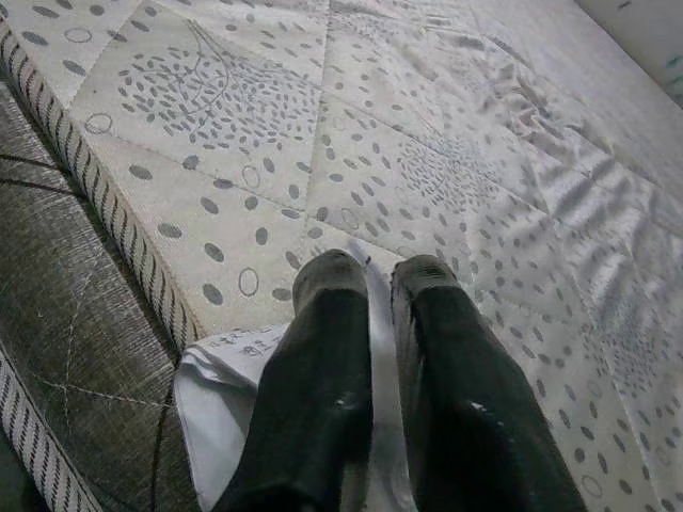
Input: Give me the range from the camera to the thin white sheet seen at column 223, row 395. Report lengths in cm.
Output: 10.6
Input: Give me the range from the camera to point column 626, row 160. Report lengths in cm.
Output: 53.1
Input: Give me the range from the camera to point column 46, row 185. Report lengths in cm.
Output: 14.8
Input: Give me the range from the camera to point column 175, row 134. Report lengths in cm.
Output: 17.9
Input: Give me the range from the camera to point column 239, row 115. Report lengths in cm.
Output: 20.6
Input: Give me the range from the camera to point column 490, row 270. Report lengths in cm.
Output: 24.2
